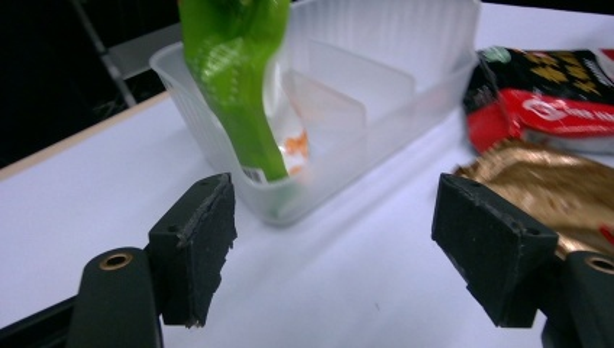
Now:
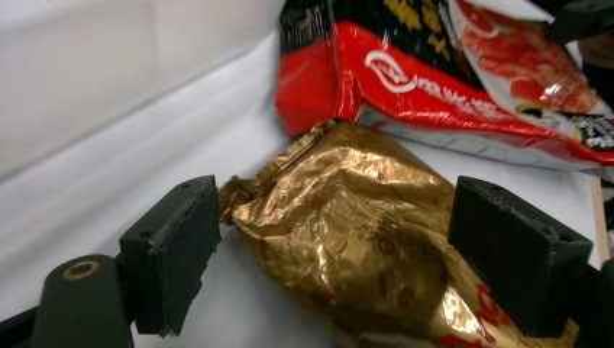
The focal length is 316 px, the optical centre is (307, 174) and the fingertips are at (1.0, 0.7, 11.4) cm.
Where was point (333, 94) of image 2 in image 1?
[505, 127]
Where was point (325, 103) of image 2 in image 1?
[500, 133]
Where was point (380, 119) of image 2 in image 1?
[542, 137]
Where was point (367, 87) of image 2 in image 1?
[527, 120]
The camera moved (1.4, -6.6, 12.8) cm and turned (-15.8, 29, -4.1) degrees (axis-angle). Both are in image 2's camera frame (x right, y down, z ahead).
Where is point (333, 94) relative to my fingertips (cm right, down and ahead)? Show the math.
Match in image 1: (505, 127)
Lens distortion: small
With the camera's turn undone = (505, 127) rotated by (15.8, -29, 4.1) degrees = (335, 54)
Parallax in y = 54 - 94 = -40 px
Pixels from centre = 54 - 174 = -120 px
Depth = (focal length · move down - pixels from centre · move ahead) / parallax = (316 · (-6.6) - (-120) · 12.8) / (-40) = (-2085.6 - (-1536)) / (-40) = -549.6 / (-40) = 13.7 cm
Right of the camera = (x - centre x) · depth / focal length = (333 - 307) · 13.7 / 316 = 1.1 cm
Down from the camera = (y - centre y) · depth / focal length = (94 - 174) · 13.7 / 316 = -3.5 cm
Offset = (right, down, depth) - fingertips = (1.1, -3.5, 13.7) - (1.0, 0.7, 11.4) = (0.1, -4.2, 2.3) cm
Would closing now pinch that exact spot? no
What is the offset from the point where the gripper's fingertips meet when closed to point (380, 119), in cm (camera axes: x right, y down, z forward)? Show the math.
Match in image 1: (542, 137)
Lens distortion: small
With the camera's turn undone = (542, 137) rotated by (15.8, -29, 4.1) degrees = (360, 69)
Parallax in y = 69 - 119 = -50 px
Pixels from centre = 69 - 174 = -105 px
Depth = (focal length · move down - pixels from centre · move ahead) / parallax = (316 · (-6.6) - (-105) · 12.8) / (-50) = (-2085.6 - (-1344)) / (-50) = -741.6 / (-50) = 14.8 cm
Right of the camera = (x - centre x) · depth / focal length = (380 - 307) · 14.8 / 316 = 3.4 cm
Down from the camera = (y - centre y) · depth / focal length = (119 - 174) · 14.8 / 316 = -2.6 cm
Offset = (right, down, depth) - fingertips = (3.4, -2.6, 14.8) - (1.0, 0.7, 11.4) = (2.4, -3.3, 3.4) cm
Would closing now pinch that exact spot? no
